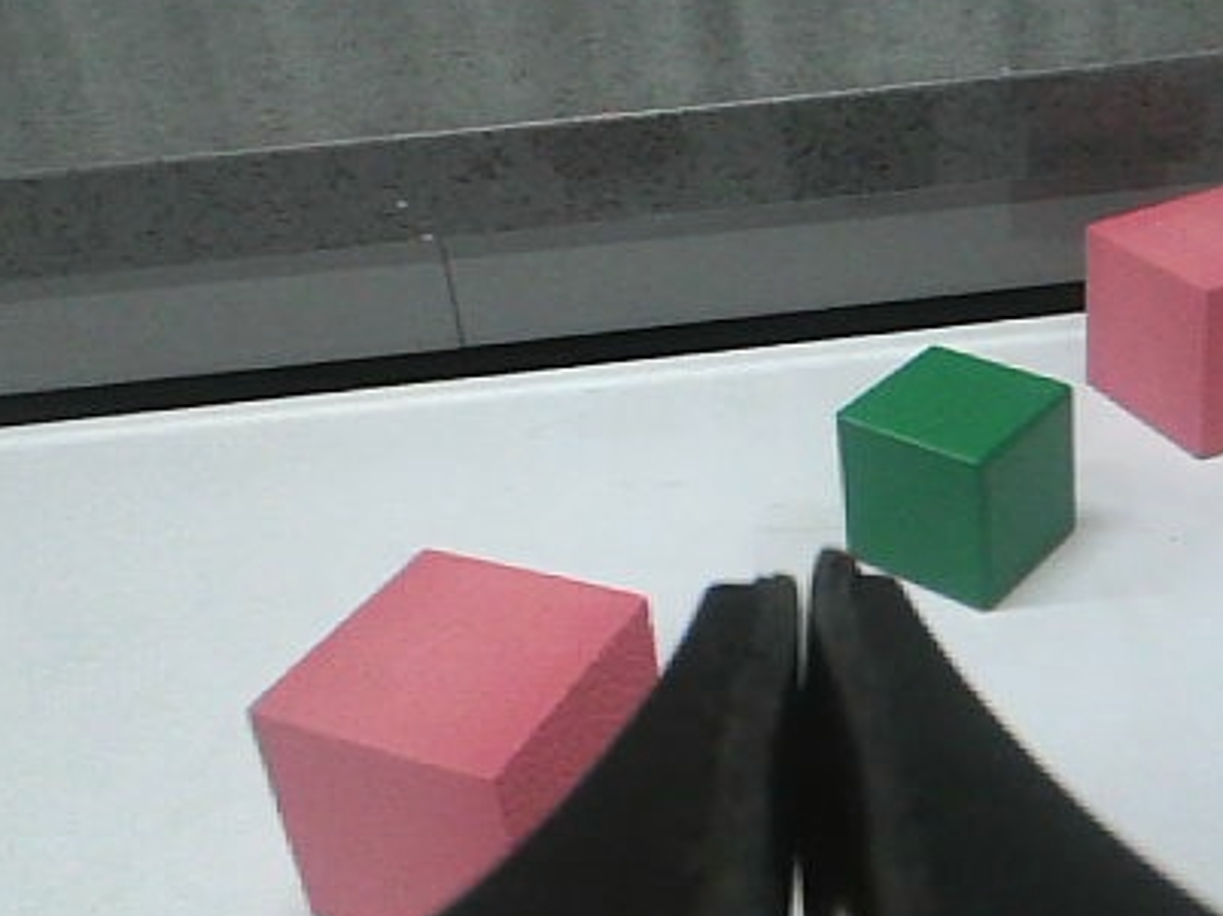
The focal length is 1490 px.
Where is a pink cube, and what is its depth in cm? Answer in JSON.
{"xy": [454, 704], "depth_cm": 29.7}
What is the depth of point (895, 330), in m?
0.56
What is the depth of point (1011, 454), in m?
0.39
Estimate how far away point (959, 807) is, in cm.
8.2
